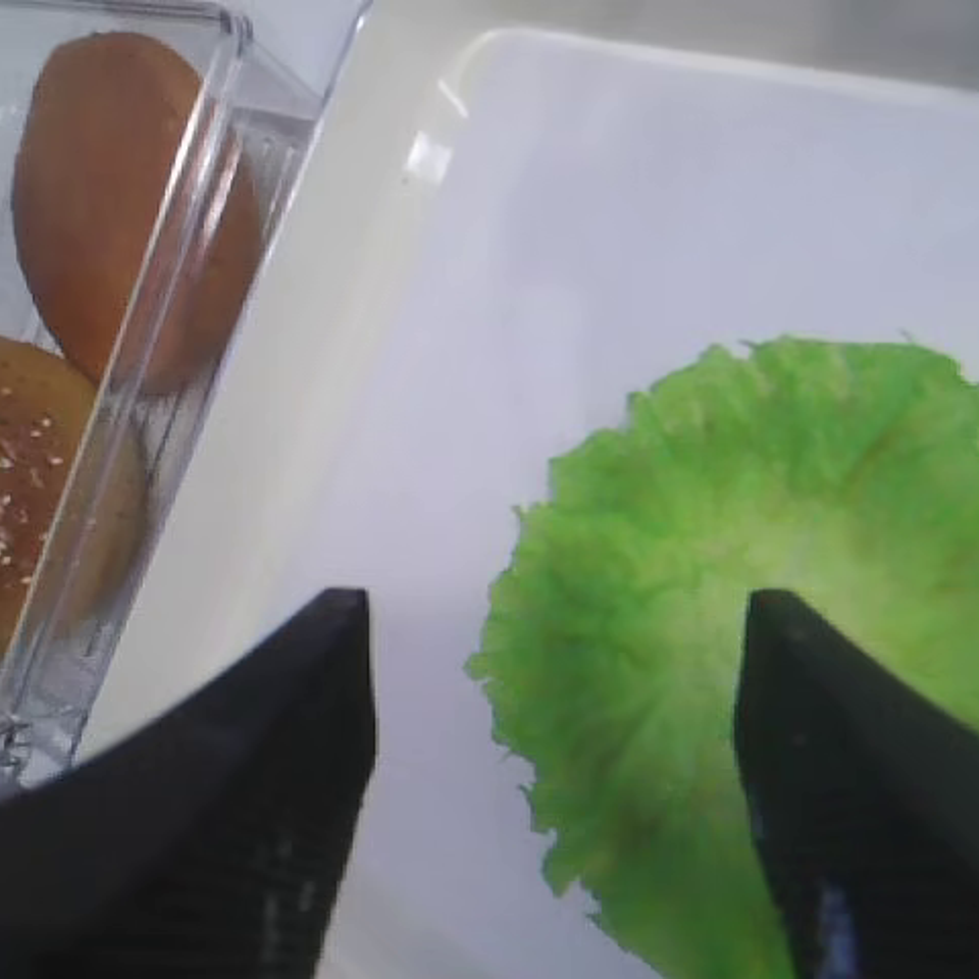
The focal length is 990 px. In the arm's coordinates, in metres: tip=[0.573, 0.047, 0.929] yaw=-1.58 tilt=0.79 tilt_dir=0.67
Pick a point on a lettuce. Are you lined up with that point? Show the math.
Lettuce: pixel (867, 480)
Spot straight below the gripper: (788, 665)
Offset right in the picture ~ 0.023 m
Offset up in the picture ~ 0.031 m
Picture right, in the arm's axes = (cos(yaw), sin(yaw)) = (cos(-1.58), sin(-1.58)) = (-0.009, -1.000)
Picture up, in the arm's axes = (-sin(yaw), cos(yaw)) = (1.000, -0.009)
Move = offset right * picture right + offset up * picture up = 0.023 * (-0.009, -1.000) + 0.031 * (1.000, -0.009) = (0.031, -0.023) m
New position = tip + move = (0.573, 0.047) + (0.031, -0.023) = (0.604, 0.024) m
Distance to move = sqrt(0.031**2 + (-0.023)**2) = 0.039 m
Lined up (within 0.02 m)? 0.039 >= 0.02, so no
